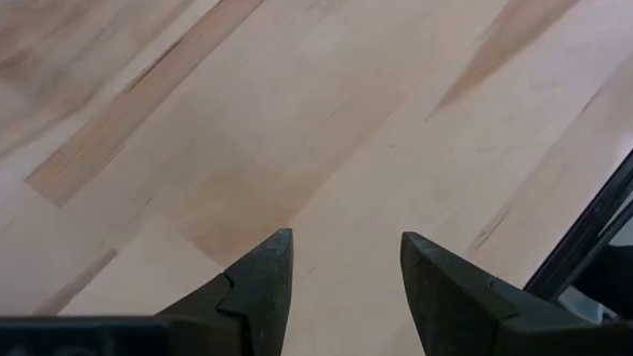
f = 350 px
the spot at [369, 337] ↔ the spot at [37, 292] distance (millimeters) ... 150
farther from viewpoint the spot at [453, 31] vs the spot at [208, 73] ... spot at [453, 31]
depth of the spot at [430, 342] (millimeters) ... 84
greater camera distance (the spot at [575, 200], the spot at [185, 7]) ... spot at [575, 200]
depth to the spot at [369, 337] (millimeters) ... 181
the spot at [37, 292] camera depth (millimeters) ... 137
